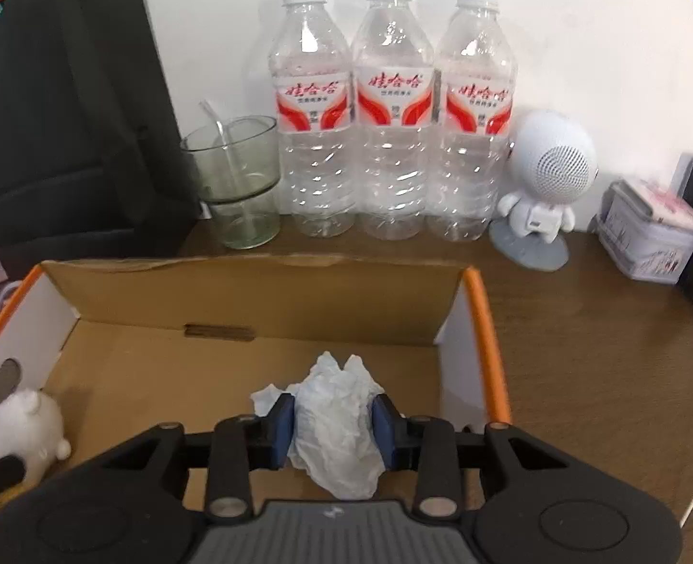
Question: For this image, is the camera closer to the surface at column 166, row 365 or not, when compared with the surface at column 79, row 256? (yes/no)
Answer: yes

Question: Which is farther out, the surface at column 607, row 333 or the surface at column 100, row 57? Reply in plain English.
Answer: The surface at column 607, row 333 is further.

Question: Distance of the surface at column 582, row 120 from the lens in cm? Reply in plain English.
Answer: The camera is 26.2 cm from the surface at column 582, row 120.

Question: Range to the surface at column 264, row 332 in cm? Reply in plain English.
Answer: It's 23.9 cm away.

Question: I want to know how far the surface at column 235, row 105 is from the camera. (in cm) Reply in plain English.
Answer: It's 29.8 cm away.

Question: how far between the surface at column 100, row 57 and the surface at column 235, row 105
(in cm) Reply in plain English.
Answer: The distance is about 14.1 cm.

Question: Estimate the true distance between the surface at column 264, row 332 and the surface at column 79, row 256. (in cm) Reply in plain English.
Answer: I'd say 21.8 cm.

